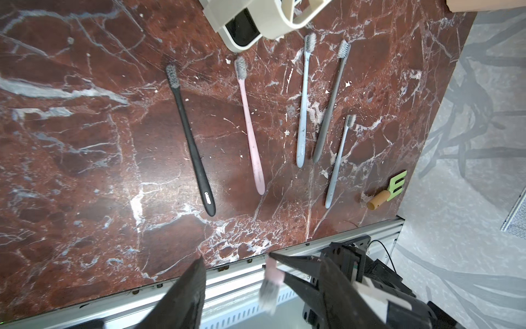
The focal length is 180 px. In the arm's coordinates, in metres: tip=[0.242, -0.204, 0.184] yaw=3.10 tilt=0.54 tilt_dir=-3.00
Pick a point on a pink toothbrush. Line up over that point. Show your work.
Pink toothbrush: pixel (240, 64)
Going straight down, the gripper lands at: (193, 161)
Gap right in the picture ≈ 0.064 m
Gap up in the picture ≈ 0.104 m
Picture right, in the arm's axes = (cos(yaw), sin(yaw)) = (cos(3.10), sin(3.10)) = (-0.999, 0.042)
Picture up, in the arm's axes = (-sin(yaw), cos(yaw)) = (-0.042, -0.999)
Move = gap right * picture right + gap up * picture up = 0.064 * (-0.999, 0.042) + 0.104 * (-0.042, -0.999) = (-0.068, -0.101) m
New position = tip + move = (0.242, -0.204) + (-0.068, -0.101) = (0.174, -0.305) m
Length of the move = sqrt((-0.068)^2 + (-0.101)^2) = 0.122 m
Lined up already (within 0.02 m)? 0.122 >= 0.02, so no
